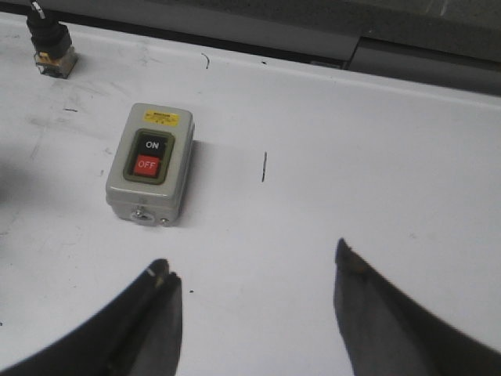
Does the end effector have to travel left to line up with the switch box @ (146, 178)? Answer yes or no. yes
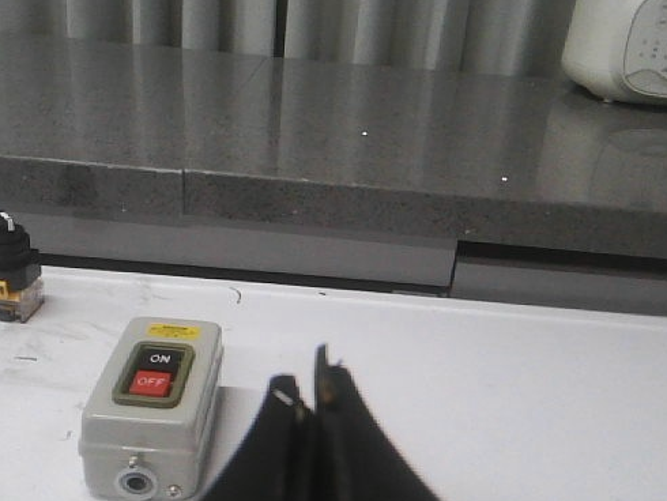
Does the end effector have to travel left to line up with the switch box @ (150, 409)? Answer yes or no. yes
